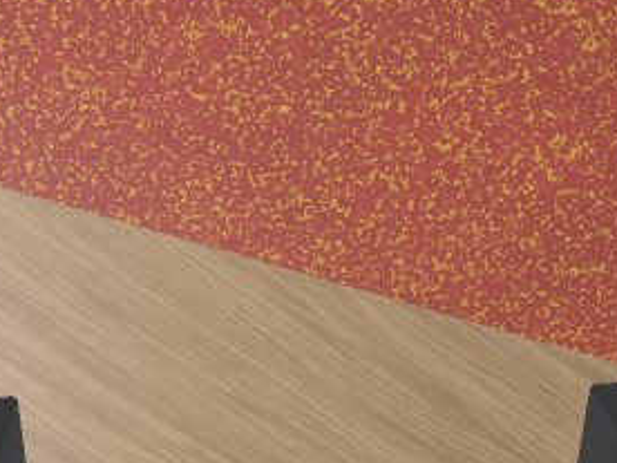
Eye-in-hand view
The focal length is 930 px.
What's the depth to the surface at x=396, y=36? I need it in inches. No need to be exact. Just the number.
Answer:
16
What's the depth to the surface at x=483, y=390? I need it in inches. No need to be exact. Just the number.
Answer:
19
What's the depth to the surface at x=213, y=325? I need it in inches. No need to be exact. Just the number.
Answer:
18
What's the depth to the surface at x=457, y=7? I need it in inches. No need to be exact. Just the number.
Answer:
16
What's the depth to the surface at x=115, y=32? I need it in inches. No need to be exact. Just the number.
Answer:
16
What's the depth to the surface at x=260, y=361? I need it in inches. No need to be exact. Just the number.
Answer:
19
